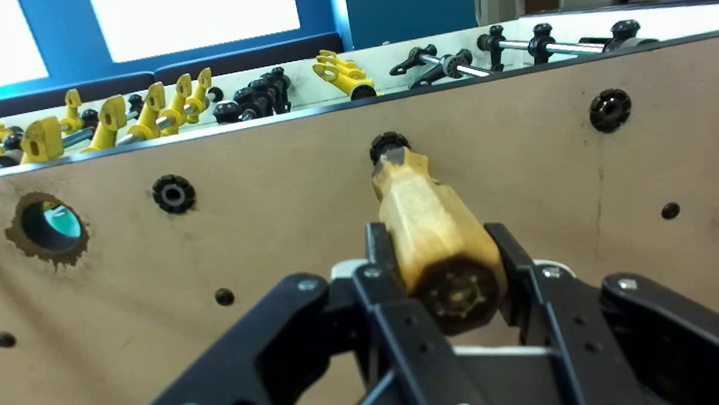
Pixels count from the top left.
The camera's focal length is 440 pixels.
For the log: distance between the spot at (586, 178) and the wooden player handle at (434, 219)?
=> 0.208 m
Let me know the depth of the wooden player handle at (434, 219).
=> 0.146 m from the camera.
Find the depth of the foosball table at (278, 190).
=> Depth: 0.293 m.
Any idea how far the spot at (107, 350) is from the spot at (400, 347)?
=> Close to 0.326 m.
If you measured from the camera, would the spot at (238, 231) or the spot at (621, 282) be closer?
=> That would be the spot at (621, 282).
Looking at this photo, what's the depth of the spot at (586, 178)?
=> Looks like 0.305 m.
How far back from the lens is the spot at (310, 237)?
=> About 0.308 m from the camera.
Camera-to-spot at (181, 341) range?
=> Roughly 0.334 m from the viewpoint.
